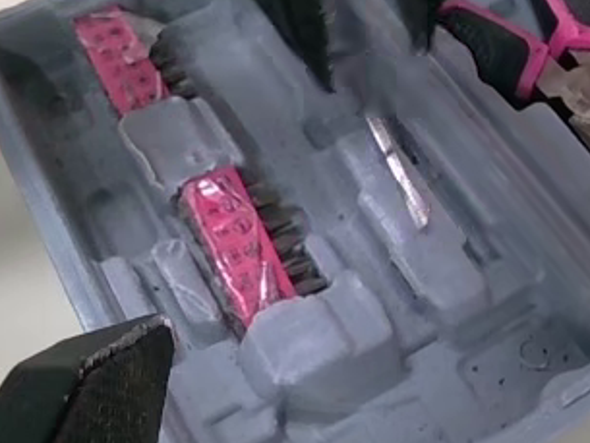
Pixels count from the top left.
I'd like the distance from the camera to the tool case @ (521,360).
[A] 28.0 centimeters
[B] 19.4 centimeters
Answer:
[B]
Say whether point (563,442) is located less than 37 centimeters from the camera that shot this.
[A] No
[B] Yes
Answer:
[B]
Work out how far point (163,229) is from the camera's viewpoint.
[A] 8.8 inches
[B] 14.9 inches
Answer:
[A]
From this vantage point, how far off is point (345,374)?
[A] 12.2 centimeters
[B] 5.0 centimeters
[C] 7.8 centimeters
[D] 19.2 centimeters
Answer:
[D]
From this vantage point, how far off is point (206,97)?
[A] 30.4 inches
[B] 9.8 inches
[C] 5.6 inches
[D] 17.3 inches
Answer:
[B]
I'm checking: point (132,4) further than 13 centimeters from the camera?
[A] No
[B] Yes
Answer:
[B]
